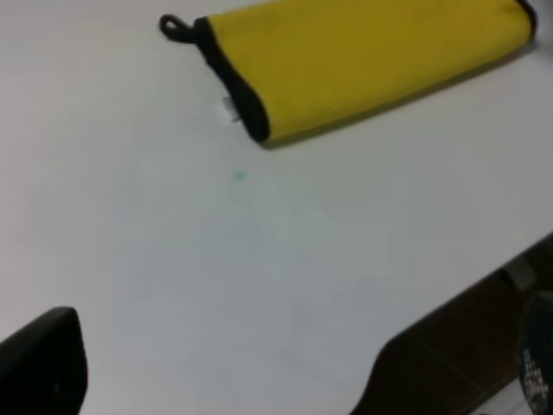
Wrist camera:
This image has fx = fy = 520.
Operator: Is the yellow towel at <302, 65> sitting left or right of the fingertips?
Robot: right
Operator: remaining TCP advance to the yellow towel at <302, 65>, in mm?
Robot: around 354 mm
